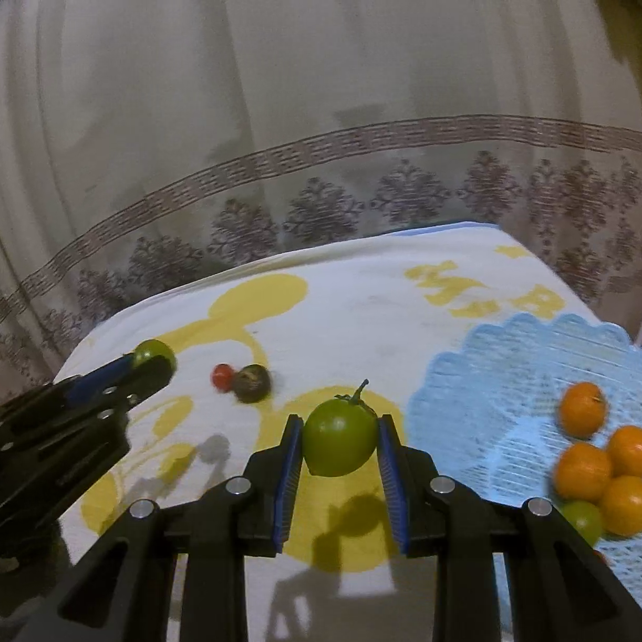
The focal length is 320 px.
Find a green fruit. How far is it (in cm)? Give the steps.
Pixel: (342, 430)
Edge pixels: (325, 401), (360, 466)
Apparent size = sqrt((360 - 325)**2 + (466 - 401)**2) = 74 px
True size ~ 2.8 cm
Depth = focal length * true size / apparent size = 320 * 2.8 / 74 = 12.1 cm
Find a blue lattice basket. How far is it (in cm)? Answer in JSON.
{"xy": [482, 413], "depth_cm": 20.1}
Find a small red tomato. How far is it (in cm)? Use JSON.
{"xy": [223, 373], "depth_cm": 30.8}
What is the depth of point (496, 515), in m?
0.066
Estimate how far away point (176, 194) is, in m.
0.463
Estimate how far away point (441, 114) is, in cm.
41.2
